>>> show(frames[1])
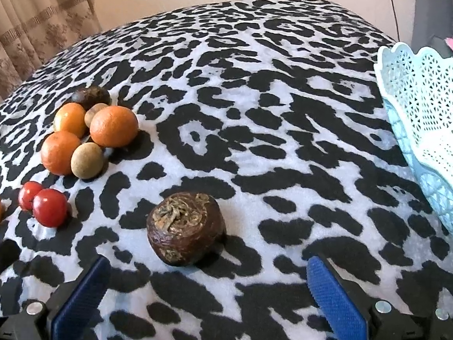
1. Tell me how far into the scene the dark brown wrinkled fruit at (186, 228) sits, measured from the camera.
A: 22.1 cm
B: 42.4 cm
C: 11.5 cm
C
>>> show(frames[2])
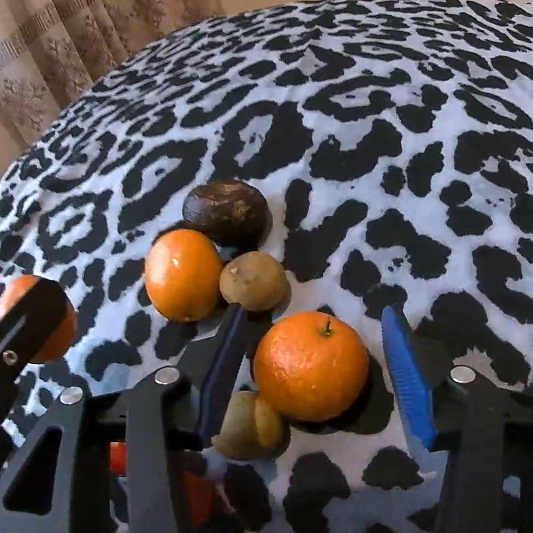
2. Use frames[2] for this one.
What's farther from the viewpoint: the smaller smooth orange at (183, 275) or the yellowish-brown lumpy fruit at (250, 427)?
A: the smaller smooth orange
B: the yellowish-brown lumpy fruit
A
